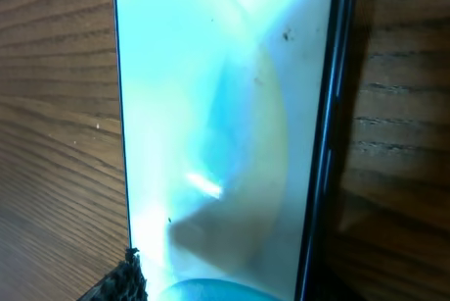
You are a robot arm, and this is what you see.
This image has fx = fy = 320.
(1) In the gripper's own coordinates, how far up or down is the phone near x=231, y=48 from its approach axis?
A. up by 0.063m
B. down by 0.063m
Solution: A.
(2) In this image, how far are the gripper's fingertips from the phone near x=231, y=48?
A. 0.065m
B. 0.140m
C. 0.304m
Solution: A.
